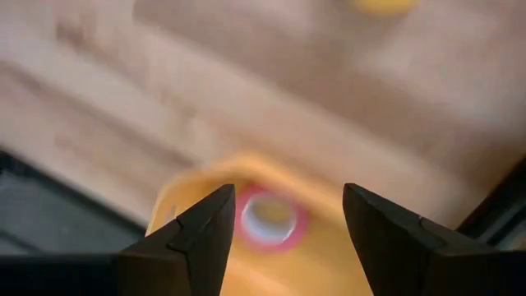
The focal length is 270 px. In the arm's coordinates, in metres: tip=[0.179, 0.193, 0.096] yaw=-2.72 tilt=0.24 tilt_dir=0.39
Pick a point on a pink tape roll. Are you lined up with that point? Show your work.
Pink tape roll: pixel (269, 218)
Going straight down, the gripper lands at: (314, 124)
Gap right in the image ≈ -0.034 m
Gap up in the image ≈ -0.085 m
Image right, in the arm's axes = (cos(yaw), sin(yaw)) = (cos(-2.72), sin(-2.72)) = (-0.912, -0.409)
Image up, in the arm's axes = (-sin(yaw), cos(yaw)) = (0.409, -0.912)
Move = gap right × image right + gap up × image up = -0.034 × (-0.912, -0.409) + (-0.085) × (0.409, -0.912) = (-0.004, 0.091) m
New position = tip + move = (0.179, 0.193) + (-0.004, 0.091) = (0.175, 0.284) m
Length of the move = √((-0.004)² + 0.091²) = 0.091 m
Lined up (within 0.02 m)? 0.091 ≥ 0.02, so no
